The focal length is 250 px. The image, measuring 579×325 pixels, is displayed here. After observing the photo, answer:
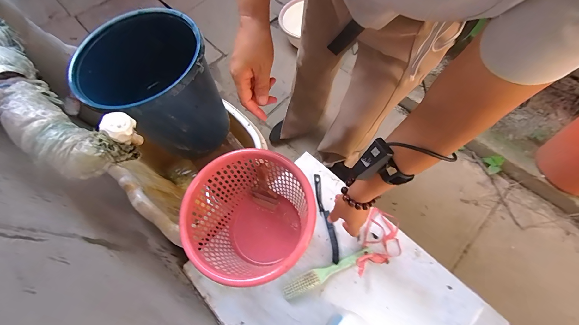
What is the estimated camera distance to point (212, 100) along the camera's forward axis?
1.938 ft

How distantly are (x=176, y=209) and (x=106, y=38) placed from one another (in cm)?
42.5

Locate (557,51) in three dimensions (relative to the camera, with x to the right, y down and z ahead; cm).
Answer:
(20.4, -8.5, 19.1)

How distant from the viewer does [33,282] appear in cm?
26.2

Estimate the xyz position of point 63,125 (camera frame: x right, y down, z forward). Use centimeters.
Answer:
(-35.1, -5.8, 38.9)

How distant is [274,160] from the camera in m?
0.493

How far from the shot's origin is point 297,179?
483 mm

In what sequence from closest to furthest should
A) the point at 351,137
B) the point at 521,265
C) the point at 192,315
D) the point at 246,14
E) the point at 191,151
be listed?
1. the point at 246,14
2. the point at 192,315
3. the point at 191,151
4. the point at 351,137
5. the point at 521,265

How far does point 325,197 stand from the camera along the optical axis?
0.667 m

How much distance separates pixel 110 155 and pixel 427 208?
3.545ft

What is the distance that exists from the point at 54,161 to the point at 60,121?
0.068m

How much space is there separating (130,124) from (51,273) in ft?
0.700

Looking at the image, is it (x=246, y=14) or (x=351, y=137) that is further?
(x=351, y=137)

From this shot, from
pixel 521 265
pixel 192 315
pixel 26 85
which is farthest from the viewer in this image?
pixel 521 265

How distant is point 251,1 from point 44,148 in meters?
0.371

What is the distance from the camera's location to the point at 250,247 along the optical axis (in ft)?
2.024

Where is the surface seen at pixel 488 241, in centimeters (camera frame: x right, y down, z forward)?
(76.1, 30.3, 95.7)

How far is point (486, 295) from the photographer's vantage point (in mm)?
871

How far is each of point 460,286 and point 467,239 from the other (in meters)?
0.517

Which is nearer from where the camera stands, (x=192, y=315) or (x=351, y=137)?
(x=192, y=315)

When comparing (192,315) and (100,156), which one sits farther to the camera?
(192,315)

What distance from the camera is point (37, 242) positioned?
0.306 meters

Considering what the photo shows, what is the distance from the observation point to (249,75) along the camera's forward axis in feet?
1.265
